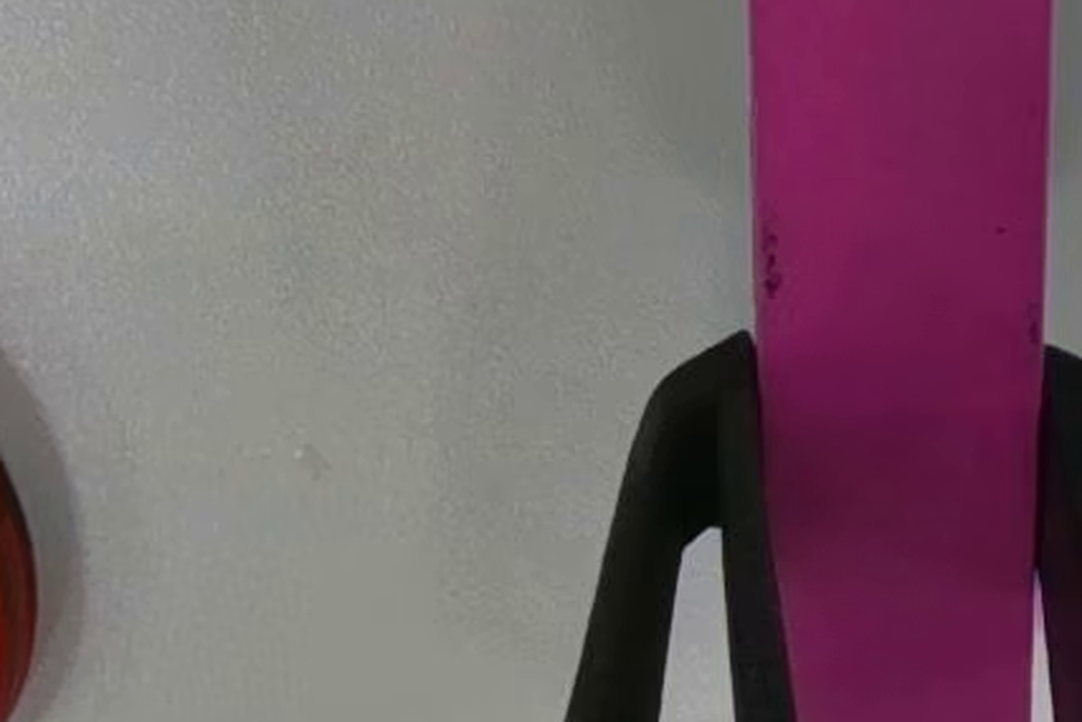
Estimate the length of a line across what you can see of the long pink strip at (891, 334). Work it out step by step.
True size ≈ 1.9 cm
Opposite edges: (756, 334), (1042, 334)
Apparent size = 1042 − 756 = 286 px
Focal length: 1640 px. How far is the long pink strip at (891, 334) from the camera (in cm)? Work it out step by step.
Depth = focal length × true size ÷ apparent size = 1640 × 1.9 ÷ 286 = 10.9 cm
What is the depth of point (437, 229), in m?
0.135
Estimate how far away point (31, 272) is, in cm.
13.7
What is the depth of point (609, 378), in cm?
14.0
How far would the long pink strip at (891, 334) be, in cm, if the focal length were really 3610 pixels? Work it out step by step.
Depth = focal length × true size ÷ apparent size = 3610 × 1.9 ÷ 286 = 24.0 cm
